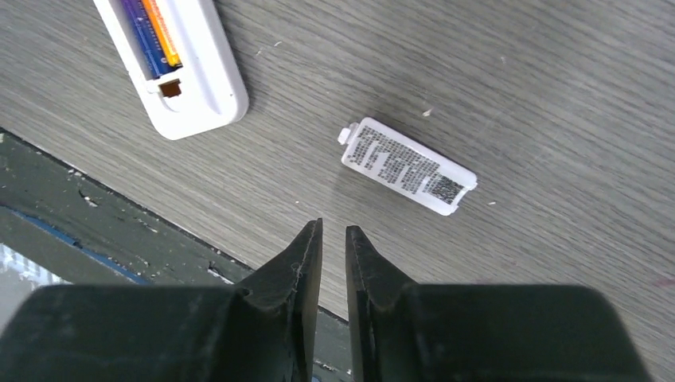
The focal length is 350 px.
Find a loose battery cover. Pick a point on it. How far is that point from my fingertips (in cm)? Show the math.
Where the fingertips would meet: pixel (332, 231), depth ≈ 14.9 cm
Loose battery cover: pixel (408, 165), depth ≈ 15.0 cm
Ahead = object depth - fingertip depth = 15.0 - 14.9 = 0.1 cm
Right of the fingertips ≈ 3.3 cm
Down from the fingertips ≈ -2.8 cm
Straight-line distance = √(ahead² + right² + down²) = √(0.1² + 3.3² + (-2.8)²) = 4.3 cm
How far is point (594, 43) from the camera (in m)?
0.118
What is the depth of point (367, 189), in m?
0.165
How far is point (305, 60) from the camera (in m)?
0.147
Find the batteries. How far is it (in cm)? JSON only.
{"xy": [161, 32], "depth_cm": 13.8}
